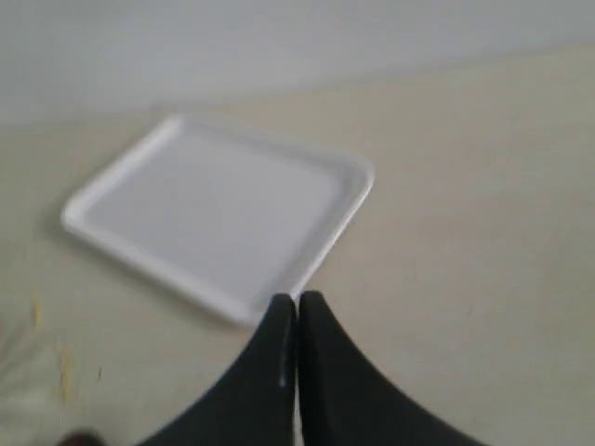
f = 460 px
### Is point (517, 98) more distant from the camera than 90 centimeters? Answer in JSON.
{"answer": false}

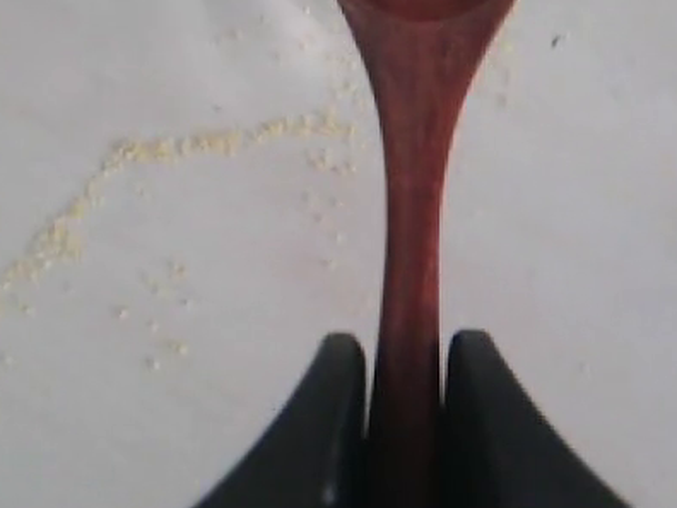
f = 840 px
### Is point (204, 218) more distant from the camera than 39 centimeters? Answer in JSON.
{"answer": false}

